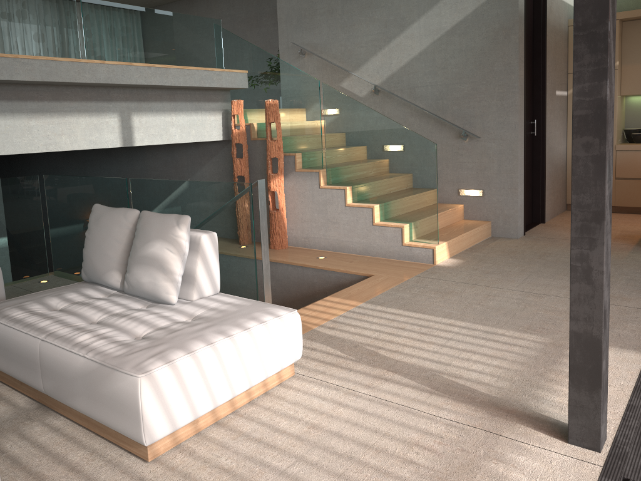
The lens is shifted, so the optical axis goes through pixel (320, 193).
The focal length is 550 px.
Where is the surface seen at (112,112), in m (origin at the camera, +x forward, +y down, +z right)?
(5.25, -0.77, -1.97)

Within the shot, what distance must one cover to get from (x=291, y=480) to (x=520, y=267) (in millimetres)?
3416

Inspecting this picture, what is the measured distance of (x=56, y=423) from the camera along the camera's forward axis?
8.53 feet

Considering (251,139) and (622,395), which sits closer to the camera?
(622,395)

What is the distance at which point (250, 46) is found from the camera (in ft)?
20.6

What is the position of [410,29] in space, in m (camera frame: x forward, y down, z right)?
(6.50, -1.94, 1.06)

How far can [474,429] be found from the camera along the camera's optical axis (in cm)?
239

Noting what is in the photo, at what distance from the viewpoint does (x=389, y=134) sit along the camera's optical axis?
17.5 ft

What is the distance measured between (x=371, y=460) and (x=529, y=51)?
5.61 m

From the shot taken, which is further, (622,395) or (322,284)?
(322,284)

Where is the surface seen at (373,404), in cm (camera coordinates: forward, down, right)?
(264, 100, 25)

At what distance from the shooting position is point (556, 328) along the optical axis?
3474 millimetres

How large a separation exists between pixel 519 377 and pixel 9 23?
4472 millimetres

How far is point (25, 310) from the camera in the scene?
299 cm

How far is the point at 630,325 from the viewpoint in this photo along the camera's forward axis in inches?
136

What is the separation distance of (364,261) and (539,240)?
6.54 feet

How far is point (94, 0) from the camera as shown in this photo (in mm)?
4970

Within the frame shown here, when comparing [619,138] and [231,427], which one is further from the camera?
[619,138]

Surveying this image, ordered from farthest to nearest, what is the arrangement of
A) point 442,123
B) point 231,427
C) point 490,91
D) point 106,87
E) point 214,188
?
1. point 442,123
2. point 490,91
3. point 106,87
4. point 214,188
5. point 231,427

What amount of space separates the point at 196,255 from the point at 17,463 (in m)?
1.27

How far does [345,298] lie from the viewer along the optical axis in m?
4.25

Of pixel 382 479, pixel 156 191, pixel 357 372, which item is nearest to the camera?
pixel 382 479

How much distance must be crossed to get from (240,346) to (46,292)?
1.49 metres
